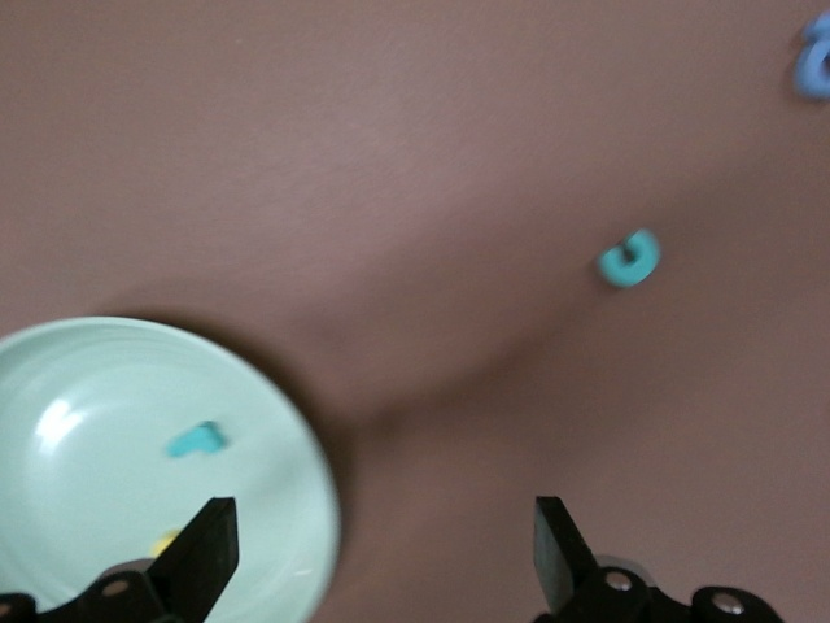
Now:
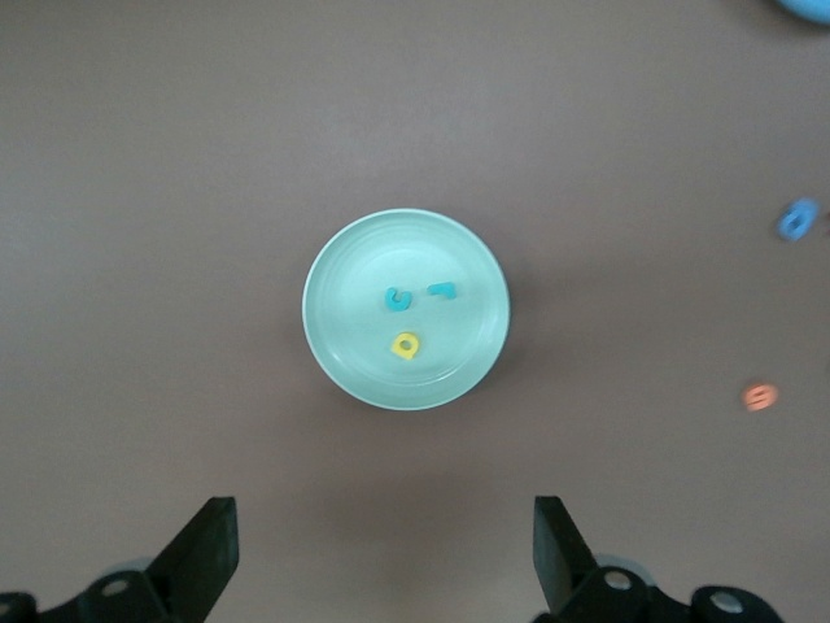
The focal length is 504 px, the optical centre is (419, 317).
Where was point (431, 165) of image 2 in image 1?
[78, 221]
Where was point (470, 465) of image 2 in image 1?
out of view
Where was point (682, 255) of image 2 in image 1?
[626, 210]
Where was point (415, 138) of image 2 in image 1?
[25, 181]
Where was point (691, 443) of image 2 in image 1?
[779, 542]
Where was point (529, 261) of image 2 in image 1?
[337, 328]
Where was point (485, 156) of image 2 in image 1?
[168, 166]
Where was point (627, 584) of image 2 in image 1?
on the gripper
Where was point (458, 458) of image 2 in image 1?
out of view
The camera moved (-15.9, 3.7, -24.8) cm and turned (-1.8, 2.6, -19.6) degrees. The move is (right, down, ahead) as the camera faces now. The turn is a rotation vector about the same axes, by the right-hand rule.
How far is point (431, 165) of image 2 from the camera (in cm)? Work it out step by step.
Same point in image 1: (78, 221)
Lens distortion: small
Corrected for the turn = (78, 221) rotated by (1.8, -2.6, 19.6) degrees = (98, 84)
Shift in x = 98 − 431 = -333 px
Pixels from centre = 98 − 419 = -321 px
Depth = (focal length × move right − pixels from centre × move ahead) / shift = (504 × (-15.9) − (-321) × (-24.8)) / (-333) = (-8013.6 − 7960.8) / (-333) = -15974.4 / (-333) = 48.0 cm
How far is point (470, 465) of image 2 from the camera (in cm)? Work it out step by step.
Same point in image 1: out of view, so can't triangulate
Depth ≈ 54.3 cm
